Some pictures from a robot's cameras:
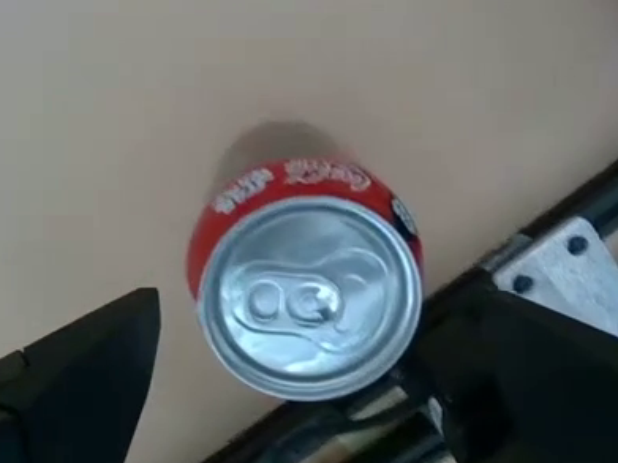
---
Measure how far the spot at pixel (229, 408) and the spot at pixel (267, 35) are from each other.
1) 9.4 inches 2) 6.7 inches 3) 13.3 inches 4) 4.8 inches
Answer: 2)
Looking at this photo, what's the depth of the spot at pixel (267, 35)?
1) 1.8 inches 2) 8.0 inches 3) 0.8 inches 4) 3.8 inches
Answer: 2)
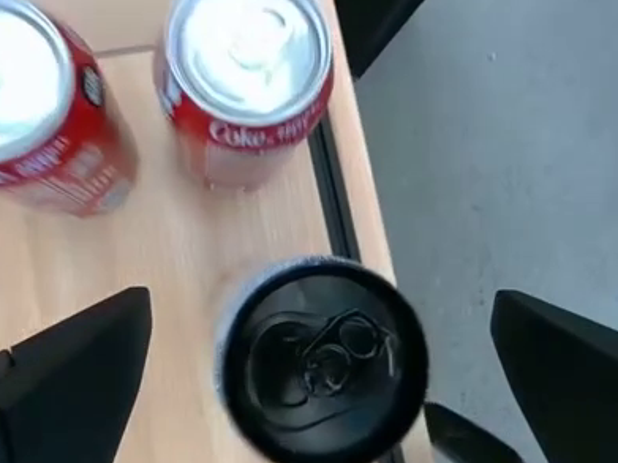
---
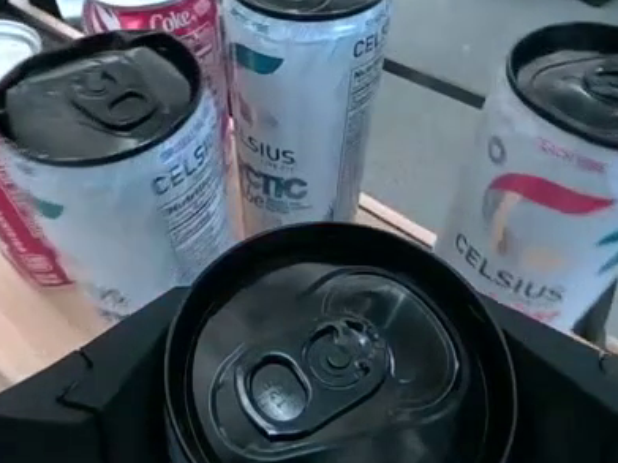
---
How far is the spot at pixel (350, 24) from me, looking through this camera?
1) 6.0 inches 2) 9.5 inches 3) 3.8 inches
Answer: 1)
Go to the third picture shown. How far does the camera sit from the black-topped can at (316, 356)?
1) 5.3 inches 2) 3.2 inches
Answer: 2)
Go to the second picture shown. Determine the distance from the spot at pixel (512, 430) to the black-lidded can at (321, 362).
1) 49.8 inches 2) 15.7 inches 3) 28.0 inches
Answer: 1)
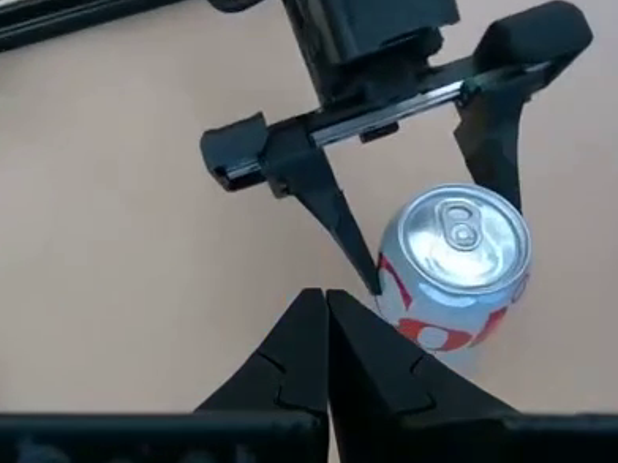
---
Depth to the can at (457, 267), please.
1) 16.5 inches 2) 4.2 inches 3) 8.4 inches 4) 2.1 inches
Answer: 3)
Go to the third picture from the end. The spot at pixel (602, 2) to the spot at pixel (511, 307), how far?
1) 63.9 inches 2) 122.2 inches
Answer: 1)
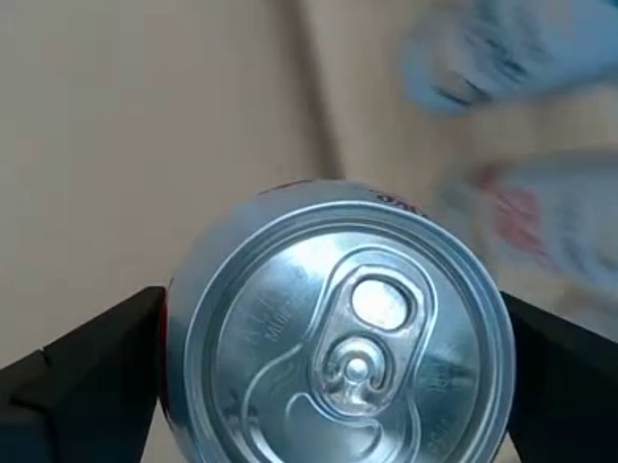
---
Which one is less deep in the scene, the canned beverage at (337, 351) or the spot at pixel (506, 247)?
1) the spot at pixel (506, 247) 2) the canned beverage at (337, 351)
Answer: 2)
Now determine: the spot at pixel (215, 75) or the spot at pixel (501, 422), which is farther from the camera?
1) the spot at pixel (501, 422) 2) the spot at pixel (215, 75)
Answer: 2)
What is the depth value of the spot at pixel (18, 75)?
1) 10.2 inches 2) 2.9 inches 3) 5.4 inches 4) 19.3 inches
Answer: 1)
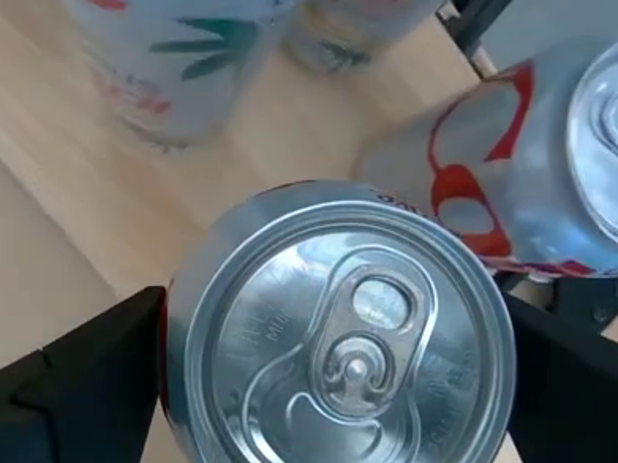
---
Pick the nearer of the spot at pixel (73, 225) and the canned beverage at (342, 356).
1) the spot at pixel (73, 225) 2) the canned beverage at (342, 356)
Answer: 2)
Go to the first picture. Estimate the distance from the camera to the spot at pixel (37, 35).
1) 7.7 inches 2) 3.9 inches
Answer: 1)
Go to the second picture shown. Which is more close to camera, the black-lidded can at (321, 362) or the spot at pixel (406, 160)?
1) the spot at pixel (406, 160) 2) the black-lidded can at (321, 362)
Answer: 2)
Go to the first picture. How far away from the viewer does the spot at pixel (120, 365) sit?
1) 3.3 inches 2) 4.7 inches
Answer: 1)
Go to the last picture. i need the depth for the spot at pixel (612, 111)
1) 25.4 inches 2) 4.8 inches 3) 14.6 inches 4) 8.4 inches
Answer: 2)
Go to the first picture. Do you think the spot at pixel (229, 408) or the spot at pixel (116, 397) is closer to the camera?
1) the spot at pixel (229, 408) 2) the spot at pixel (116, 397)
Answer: 2)
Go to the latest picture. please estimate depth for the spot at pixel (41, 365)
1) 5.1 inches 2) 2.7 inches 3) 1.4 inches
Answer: 2)
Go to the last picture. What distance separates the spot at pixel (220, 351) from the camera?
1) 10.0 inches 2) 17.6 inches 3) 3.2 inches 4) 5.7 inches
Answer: 3)
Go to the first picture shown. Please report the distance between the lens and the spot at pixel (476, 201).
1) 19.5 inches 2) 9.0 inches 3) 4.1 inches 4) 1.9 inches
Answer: 2)
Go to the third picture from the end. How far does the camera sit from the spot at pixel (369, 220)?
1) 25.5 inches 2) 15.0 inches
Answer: 2)
